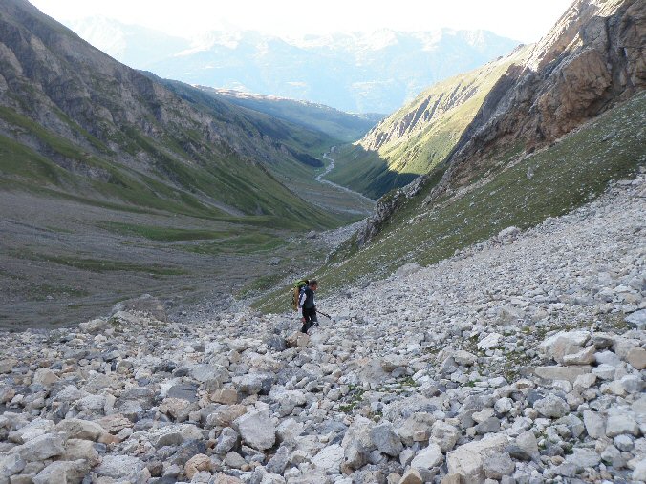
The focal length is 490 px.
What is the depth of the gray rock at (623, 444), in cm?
698.8
